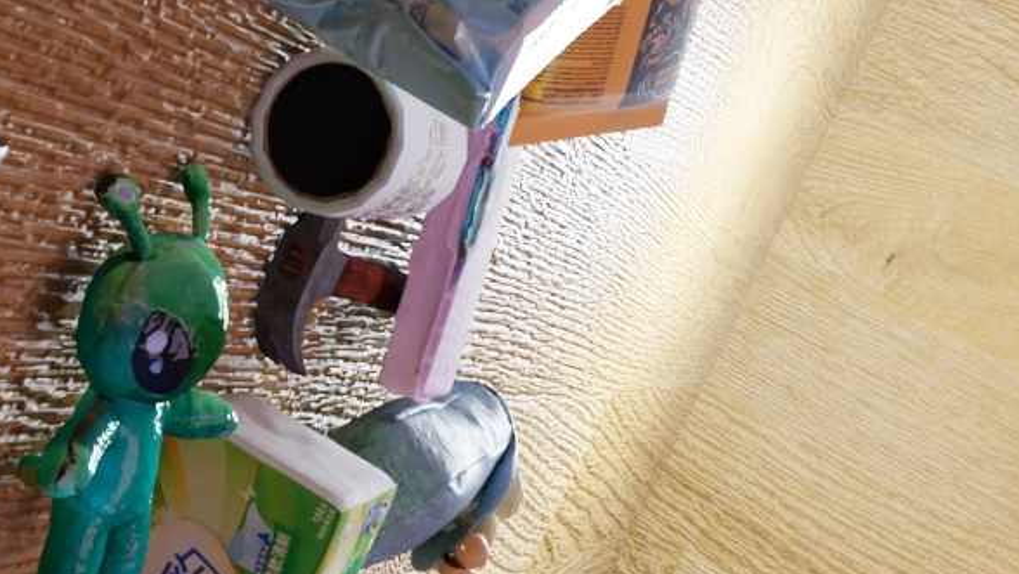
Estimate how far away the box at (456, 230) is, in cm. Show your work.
Opposite edges: (513, 98), (429, 400)
Physical span ≈ 19.1 cm
Span in the image = √((513 − 429)² + (400 − 98)²) = 313 px
Focal length ≈ 1590 px
Depth = focal length × physical span ÷ span in the image = 1590 × 19.1 ÷ 313 = 97.0 cm
